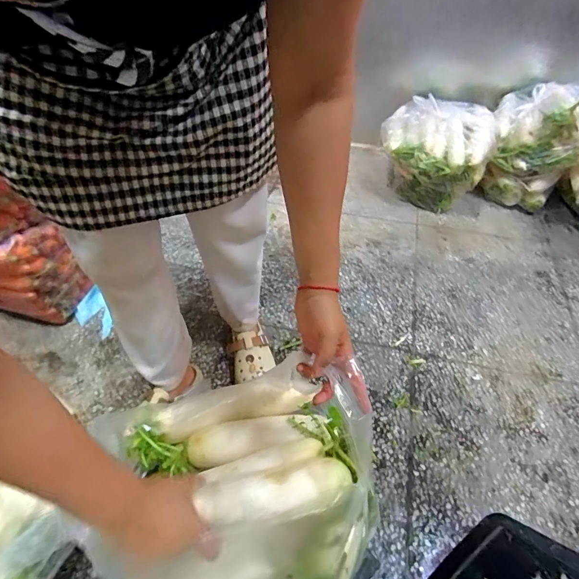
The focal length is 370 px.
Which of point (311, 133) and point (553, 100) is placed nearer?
point (311, 133)

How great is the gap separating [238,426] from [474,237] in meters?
1.085

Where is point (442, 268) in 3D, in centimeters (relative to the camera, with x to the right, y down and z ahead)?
(50.4, -7.0, 122.5)

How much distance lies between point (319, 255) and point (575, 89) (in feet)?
4.552

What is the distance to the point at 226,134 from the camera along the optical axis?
1.667ft

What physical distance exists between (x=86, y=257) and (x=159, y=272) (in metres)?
0.115

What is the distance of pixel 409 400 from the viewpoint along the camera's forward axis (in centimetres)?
90.9

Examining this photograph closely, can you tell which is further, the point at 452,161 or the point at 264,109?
the point at 452,161

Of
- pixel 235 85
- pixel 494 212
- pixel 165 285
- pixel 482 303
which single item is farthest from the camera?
pixel 494 212

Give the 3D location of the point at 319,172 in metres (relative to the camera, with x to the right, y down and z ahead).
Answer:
(0.033, -0.131, 0.416)

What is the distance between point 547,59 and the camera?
1455 millimetres

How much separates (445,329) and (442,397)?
0.225 meters

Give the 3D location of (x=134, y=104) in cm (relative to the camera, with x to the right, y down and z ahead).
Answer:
(-20.4, -24.4, 48.8)

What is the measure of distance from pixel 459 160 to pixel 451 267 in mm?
367

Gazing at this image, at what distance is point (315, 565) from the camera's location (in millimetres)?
473

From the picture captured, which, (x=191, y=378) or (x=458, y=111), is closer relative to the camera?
(x=191, y=378)

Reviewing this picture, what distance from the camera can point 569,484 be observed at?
786mm

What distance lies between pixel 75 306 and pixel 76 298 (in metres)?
0.022

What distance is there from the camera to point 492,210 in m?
1.453

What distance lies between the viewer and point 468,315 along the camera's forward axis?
3.589 ft

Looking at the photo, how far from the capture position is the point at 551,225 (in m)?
1.349

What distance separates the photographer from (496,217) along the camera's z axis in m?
1.422

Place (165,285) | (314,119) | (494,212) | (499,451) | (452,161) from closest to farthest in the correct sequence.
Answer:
(314,119)
(165,285)
(499,451)
(452,161)
(494,212)
